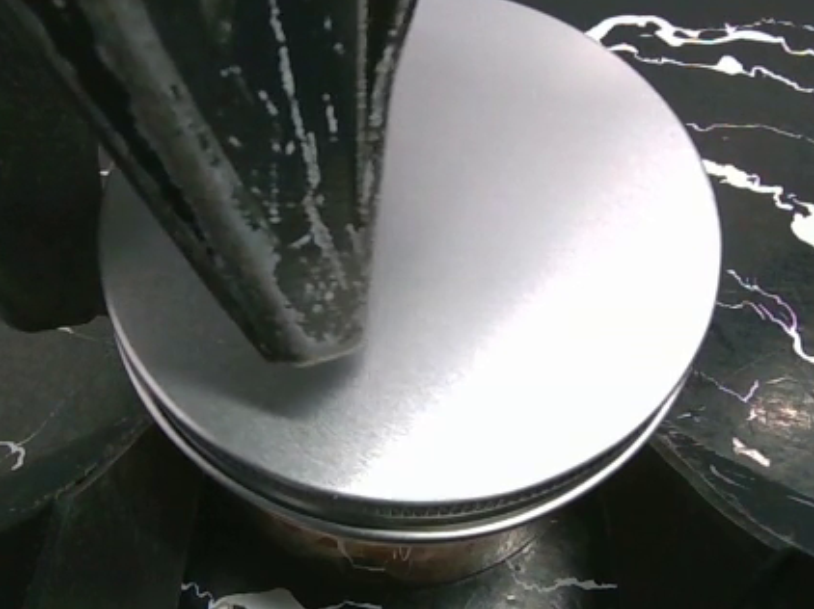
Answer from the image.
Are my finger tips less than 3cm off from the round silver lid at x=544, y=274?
No

